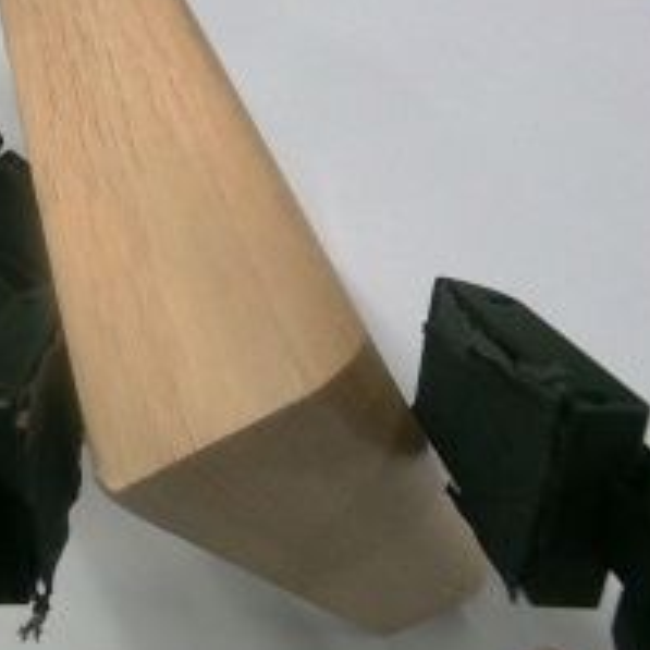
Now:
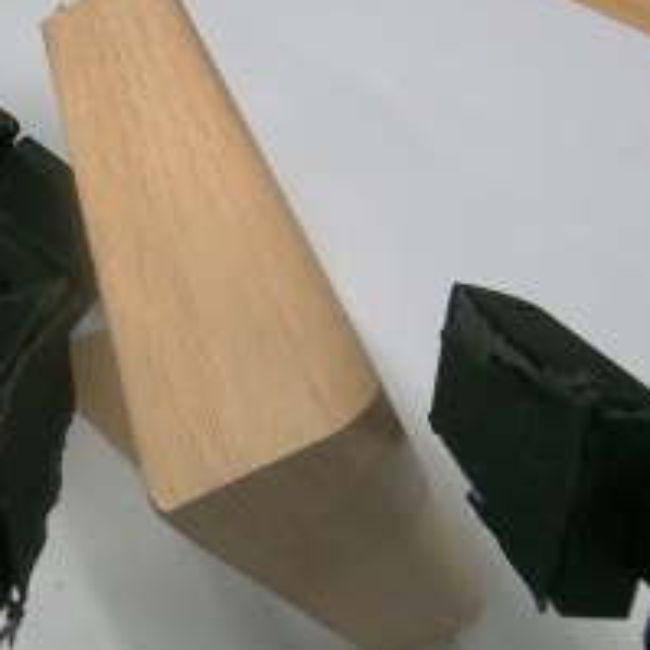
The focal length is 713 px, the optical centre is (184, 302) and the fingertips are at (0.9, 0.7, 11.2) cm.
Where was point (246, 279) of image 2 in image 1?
[208, 218]
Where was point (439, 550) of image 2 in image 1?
[437, 521]
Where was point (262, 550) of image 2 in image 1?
[239, 532]
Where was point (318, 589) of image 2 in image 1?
[305, 568]
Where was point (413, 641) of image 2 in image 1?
[413, 614]
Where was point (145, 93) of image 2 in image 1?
[98, 18]
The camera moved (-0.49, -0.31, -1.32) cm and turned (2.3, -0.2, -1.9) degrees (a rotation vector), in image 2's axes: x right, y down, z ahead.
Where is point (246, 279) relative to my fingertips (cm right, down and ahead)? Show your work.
Same point in image 1: (208, 218)
Lens distortion: small
Without the rotation = (208, 218) rotated by (-2.3, 0.2, 1.9) degrees = (213, 248)
Parallax in x = 213 − 246 = -33 px
Pixels from centre = 213 − 184 = 29 px
Depth = (focal length × move right − pixels from centre × move ahead) ÷ parallax = (713 × (-0.49) − 29 × (-1.32)) ÷ (-33) = (-349.37 − (-38.28)) ÷ (-33) = -311.09 ÷ (-33) = 9.4 cm
Right of the camera = (x − centre x) × depth ÷ focal length = (246 − 184) × 9.4 ÷ 713 = 0.8 cm
Down from the camera = (y − centre y) × depth ÷ focal length = (279 − 302) × 9.4 ÷ 713 = -0.3 cm
Offset = (right, down, depth) − fingertips = (0.8, -0.3, 9.4) − (0.9, 0.7, 11.2) = (-0.1, -1.0, -1.8) cm
Between the fingers? maybe
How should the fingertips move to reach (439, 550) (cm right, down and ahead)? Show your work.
Same point in image 1: (437, 521)
Lens distortion: small, but the parallax is too slight for a reliable depth
Depth ≈ 12.5 cm
Right of the camera = (x − centre x) × depth ÷ focal length = (439 − 184) × 12.5 ÷ 713 = 4.5 cm
Down from the camera = (y − centre y) × depth ÷ focal length = (550 − 302) × 12.5 ÷ 713 = 4.3 cm
Offset = (right, down, depth) − fingertips = (4.5, 4.3, 12.5) − (0.9, 0.7, 11.2) = (3.6, 3.6, 1.3) cm
Between the fingers? no
